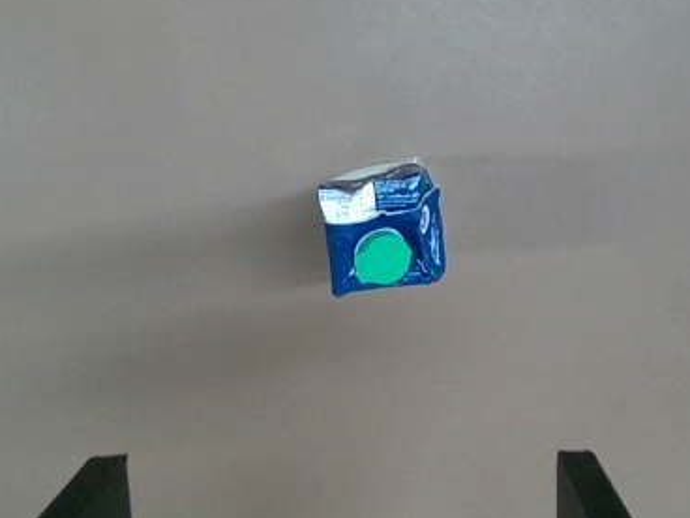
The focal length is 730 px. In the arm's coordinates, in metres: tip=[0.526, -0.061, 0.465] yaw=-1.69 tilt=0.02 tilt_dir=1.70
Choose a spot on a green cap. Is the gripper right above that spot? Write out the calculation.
Green cap: pixel (379, 254)
Spot straight below the gripper: (376, 248)
Offset right in the picture ≈ 0.001 m
Offset up in the picture ≈ -0.004 m
Picture right, in the arm's axes = (cos(yaw), sin(yaw)) = (cos(-1.69), sin(-1.69)) = (-0.119, -0.993)
Picture up, in the arm's axes = (-sin(yaw), cos(yaw)) = (0.993, -0.119)
Move = offset right · picture right + offset up · picture up = 0.001 · (-0.119, -0.993) + (-0.004) · (0.993, -0.119) = (-0.004, -0.001) m
Goal = tip + move = (0.526, -0.061) + (-0.004, -0.001) = (0.522, -0.062) m
Length of the move = √((-0.004)² + (-0.001)²) = 0.004 m
Lined up (within 0.02 m)? 0.004 < 0.02, so yes
